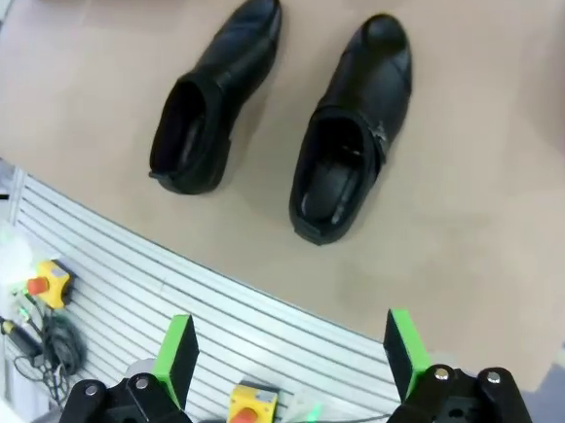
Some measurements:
Of the spot at (411, 411) and the spot at (379, 44), the one with the larger depth is the spot at (379, 44).
The spot at (546, 16) and the spot at (379, 44) are 268 mm apart.
The estimated depth of the spot at (546, 16) from the camera is 329 mm.
The distance separating the spot at (207, 34) and the spot at (82, 123) is roughly 243 mm.
The spot at (82, 123) lies at roughly 489 mm from the camera.
From where the picture was taken, the spot at (41, 351) is about 674 mm away.
Seen from the camera, the spot at (154, 206) lies at a depth of 457 mm.
The spot at (207, 34) lies at roughly 437 mm from the camera.
